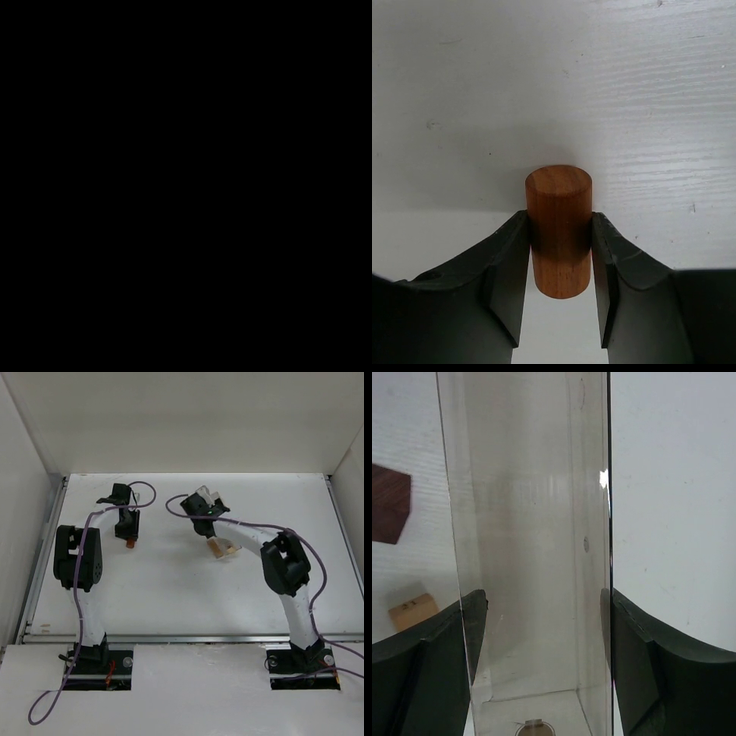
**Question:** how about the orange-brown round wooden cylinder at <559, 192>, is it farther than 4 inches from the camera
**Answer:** yep

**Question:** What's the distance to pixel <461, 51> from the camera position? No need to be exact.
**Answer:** 5 inches

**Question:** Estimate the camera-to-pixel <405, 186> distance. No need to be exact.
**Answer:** 6 inches

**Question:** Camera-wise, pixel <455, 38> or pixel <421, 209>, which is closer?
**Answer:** pixel <455, 38>

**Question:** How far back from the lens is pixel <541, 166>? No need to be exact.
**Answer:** 6 inches

